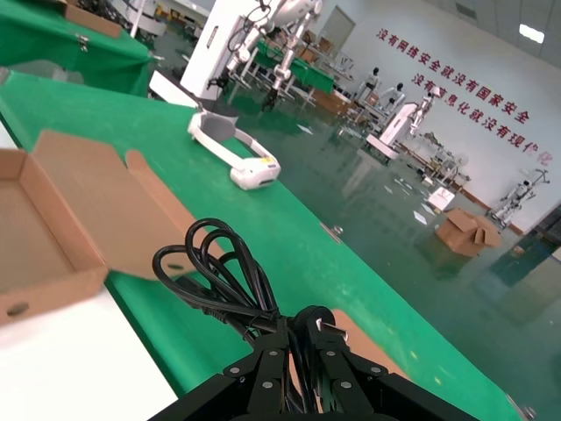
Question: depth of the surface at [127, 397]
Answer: about 0.35 m

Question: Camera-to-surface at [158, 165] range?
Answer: about 0.71 m

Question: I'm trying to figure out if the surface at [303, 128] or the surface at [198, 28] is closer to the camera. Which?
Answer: the surface at [303, 128]

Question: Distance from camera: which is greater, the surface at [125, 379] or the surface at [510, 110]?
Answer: the surface at [510, 110]

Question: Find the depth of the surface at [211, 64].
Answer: about 2.42 m

